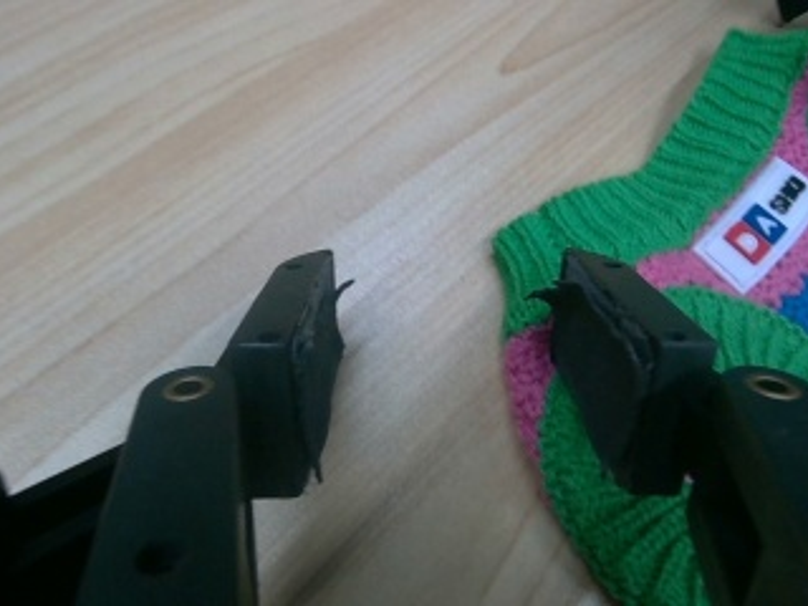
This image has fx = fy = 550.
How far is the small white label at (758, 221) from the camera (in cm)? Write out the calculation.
Physical size ≈ 1.5 cm
Endpoints: (735, 200), (789, 249)
Apparent size = √((789 − 735)² + (249 − 200)²) = 73 px
Depth = focal length × physical size / apparent size = 550 × 1.5 / 73 = 11.3 cm
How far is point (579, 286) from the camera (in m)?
0.09
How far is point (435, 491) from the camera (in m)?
0.10
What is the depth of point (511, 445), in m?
0.10
